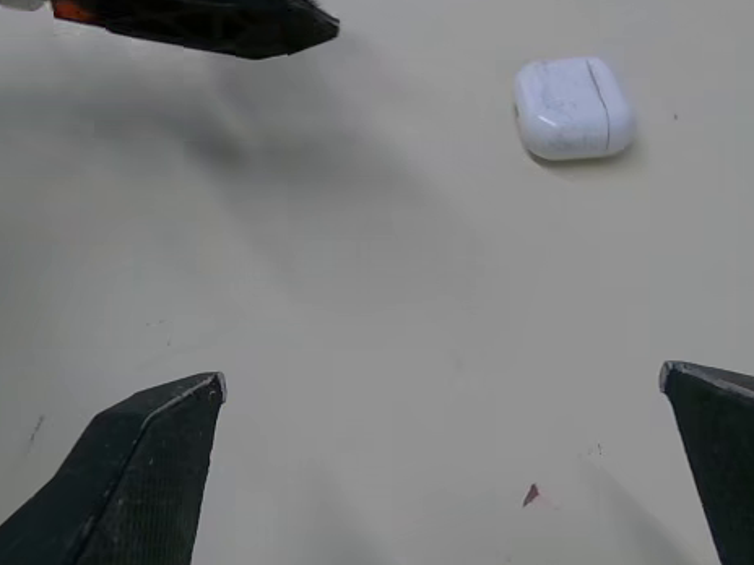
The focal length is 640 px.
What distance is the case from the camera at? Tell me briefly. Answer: 25.9 centimeters, roughly.
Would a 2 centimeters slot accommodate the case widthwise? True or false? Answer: False.
